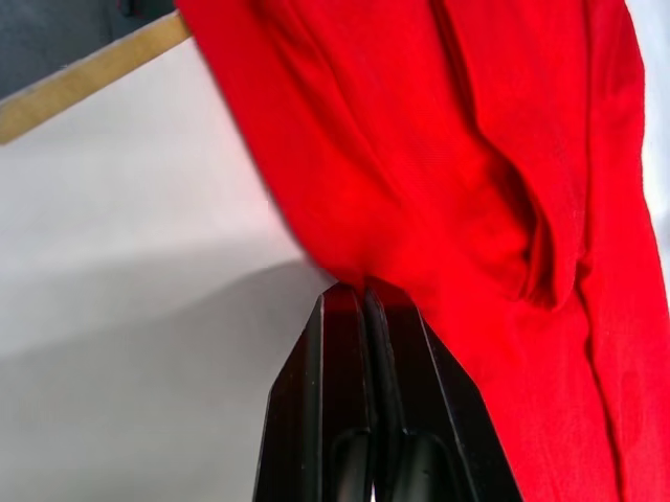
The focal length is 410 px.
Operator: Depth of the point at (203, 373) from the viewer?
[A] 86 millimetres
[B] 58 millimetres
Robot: [A]
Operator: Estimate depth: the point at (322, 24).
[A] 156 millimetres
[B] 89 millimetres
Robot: [B]
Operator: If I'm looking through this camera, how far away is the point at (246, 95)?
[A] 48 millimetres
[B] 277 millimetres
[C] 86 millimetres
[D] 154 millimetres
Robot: [C]
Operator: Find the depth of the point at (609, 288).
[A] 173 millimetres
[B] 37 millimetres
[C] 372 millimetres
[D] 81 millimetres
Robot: [A]
